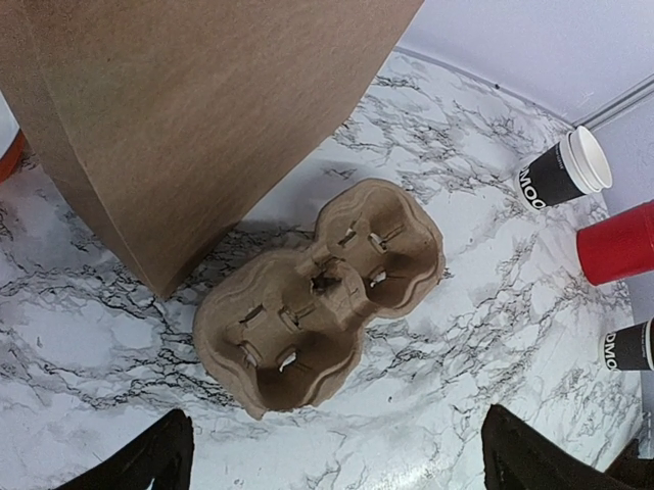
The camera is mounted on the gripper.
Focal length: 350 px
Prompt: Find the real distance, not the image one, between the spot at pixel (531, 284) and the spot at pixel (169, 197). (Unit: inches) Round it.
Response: 17in

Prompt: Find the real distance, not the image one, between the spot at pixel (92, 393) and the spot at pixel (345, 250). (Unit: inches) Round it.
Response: 9in

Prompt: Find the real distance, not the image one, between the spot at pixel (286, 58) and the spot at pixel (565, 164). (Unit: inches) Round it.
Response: 15in

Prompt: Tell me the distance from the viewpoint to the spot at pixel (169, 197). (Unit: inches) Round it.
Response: 5in

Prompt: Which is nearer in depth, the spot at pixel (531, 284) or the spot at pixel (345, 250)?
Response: the spot at pixel (345, 250)

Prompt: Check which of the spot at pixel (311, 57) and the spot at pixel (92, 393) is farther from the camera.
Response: the spot at pixel (92, 393)

